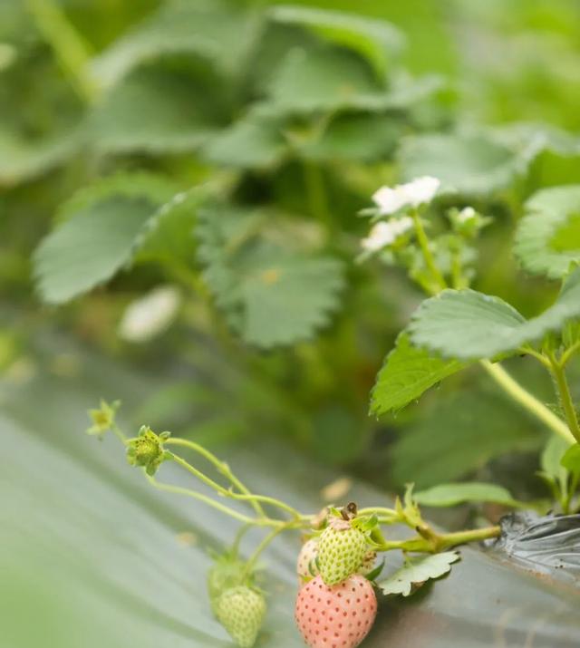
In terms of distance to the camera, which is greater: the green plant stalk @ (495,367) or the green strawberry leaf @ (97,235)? green strawberry leaf
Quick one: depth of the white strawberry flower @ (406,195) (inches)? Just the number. 22.0
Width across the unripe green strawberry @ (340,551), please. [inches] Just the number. 0.6
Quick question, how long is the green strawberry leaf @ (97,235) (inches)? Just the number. 3.0
